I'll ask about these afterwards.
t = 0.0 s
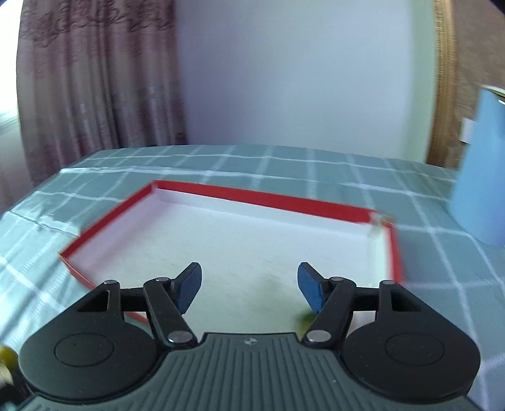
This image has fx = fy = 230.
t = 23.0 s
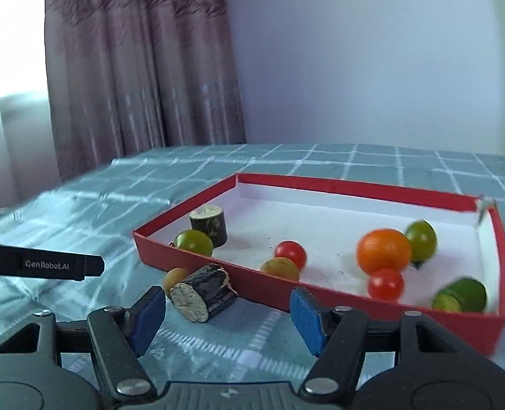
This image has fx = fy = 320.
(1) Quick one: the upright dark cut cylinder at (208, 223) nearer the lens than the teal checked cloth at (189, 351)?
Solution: nope
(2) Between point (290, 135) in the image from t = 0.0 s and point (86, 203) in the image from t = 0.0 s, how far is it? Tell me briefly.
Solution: I get 872 millimeters.
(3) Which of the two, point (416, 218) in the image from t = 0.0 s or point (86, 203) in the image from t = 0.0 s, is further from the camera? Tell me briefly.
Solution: That's point (86, 203) in the image from t = 0.0 s.
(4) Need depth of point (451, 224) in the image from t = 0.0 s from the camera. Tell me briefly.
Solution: I'd estimate 264 millimeters.
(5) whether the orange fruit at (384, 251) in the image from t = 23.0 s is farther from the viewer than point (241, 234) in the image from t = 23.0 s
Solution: nope
